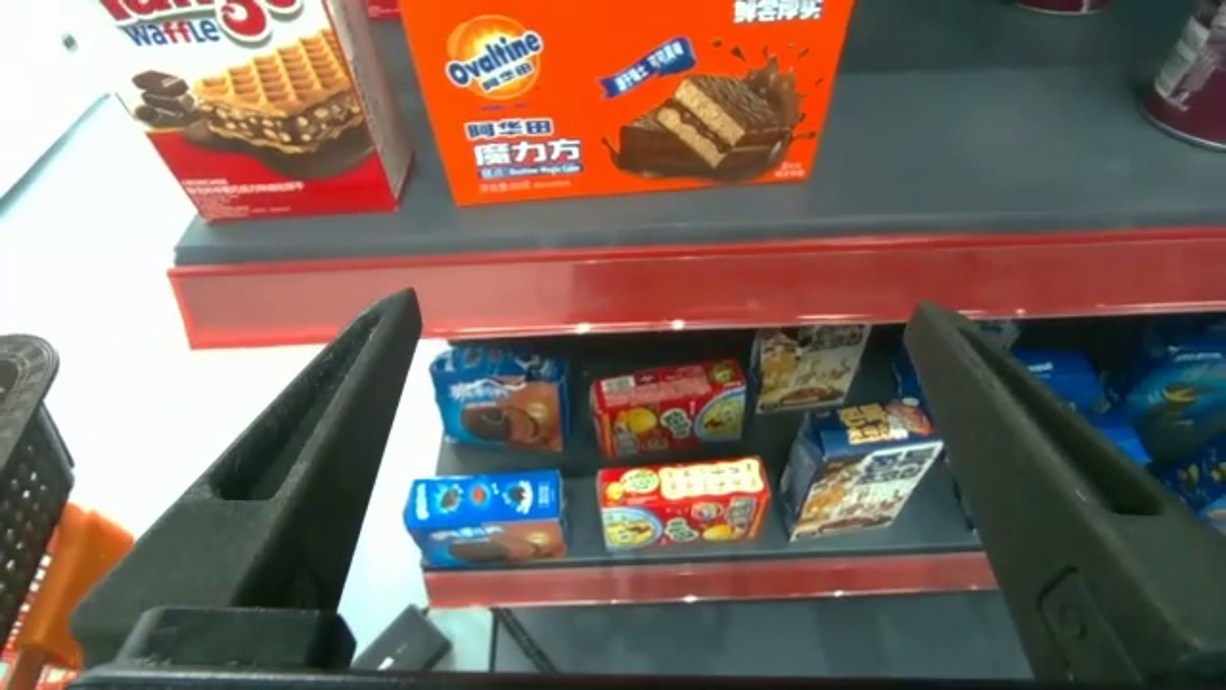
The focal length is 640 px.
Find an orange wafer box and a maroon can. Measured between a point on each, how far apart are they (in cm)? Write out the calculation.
Orange wafer box: at (623, 96), depth ≈ 26.6 cm
Maroon can: at (1184, 98), depth ≈ 32.4 cm
Difference across the image ≈ 29.0 cm
Depth difference = 32.4 - 26.6 = 5.8 cm
Total distance = √(difference across the image² + depth difference²) = √(29.0² + 5.8²) = 29.6 cm
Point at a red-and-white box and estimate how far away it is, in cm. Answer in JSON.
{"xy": [257, 96], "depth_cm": 25.8}
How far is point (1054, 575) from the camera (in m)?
0.082
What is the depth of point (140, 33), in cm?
23.7
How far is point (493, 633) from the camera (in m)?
1.082
